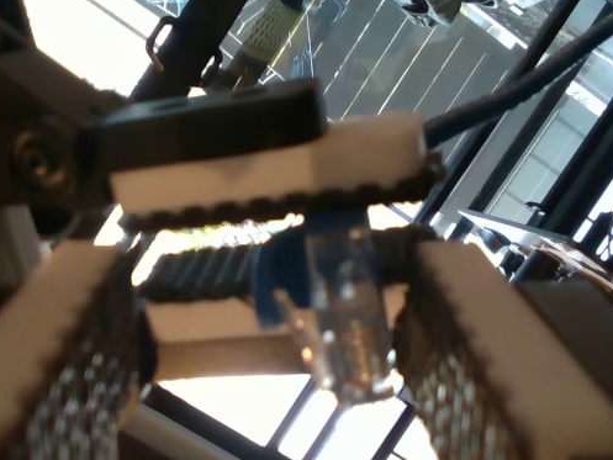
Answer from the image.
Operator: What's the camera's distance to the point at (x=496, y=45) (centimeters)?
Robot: About 309.8 cm.
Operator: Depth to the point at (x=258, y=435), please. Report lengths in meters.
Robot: It's 2.407 m away.
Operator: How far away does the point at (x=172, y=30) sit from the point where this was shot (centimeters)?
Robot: Around 212.8 cm.
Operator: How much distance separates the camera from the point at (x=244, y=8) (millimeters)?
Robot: I'd say 2344 mm.
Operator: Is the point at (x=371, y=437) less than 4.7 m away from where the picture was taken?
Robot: Yes
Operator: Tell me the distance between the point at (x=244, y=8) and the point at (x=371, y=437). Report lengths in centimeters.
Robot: About 142.8 cm, straight-line.
